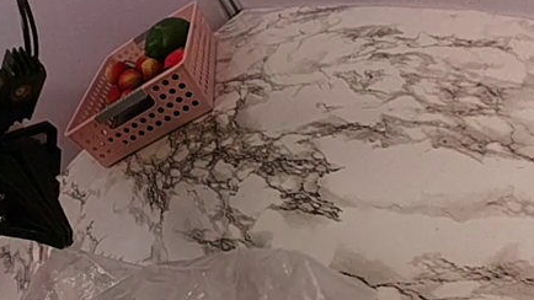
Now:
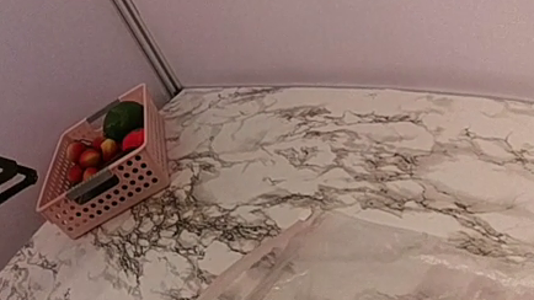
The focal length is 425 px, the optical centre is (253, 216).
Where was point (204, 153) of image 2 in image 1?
[255, 74]
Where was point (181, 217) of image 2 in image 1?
[219, 144]
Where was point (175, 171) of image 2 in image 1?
[221, 94]
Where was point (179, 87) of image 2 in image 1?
[238, 8]
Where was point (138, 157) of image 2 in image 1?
[175, 77]
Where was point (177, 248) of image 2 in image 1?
[209, 181]
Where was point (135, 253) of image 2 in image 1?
[165, 185]
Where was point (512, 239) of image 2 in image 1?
out of view
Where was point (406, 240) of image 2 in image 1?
[486, 193]
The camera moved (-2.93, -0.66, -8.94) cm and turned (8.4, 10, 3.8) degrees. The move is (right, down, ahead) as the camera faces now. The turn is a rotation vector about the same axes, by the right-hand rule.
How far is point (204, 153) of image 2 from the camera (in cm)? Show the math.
In image 1: (255, 74)
Lens distortion: too large to triangulate
Depth: about 66.0 cm
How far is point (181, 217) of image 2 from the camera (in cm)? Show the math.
In image 1: (219, 144)
Lens distortion: small
Corrected for the turn = (219, 144) rotated by (-8.4, -10, -3.8) degrees = (141, 211)
Disparity in x = 141 - 181 = -40 px
Pixels from centre = 141 - 253 = -112 px
Depth = (focal length * move right - pixels from centre * move ahead) / disparity = (425 * (-2.93) - (-112) * (-8.94)) / (-40) = (-1245.25 - 1001.28) / (-40) = -2246.53 / (-40) = 56.2 cm
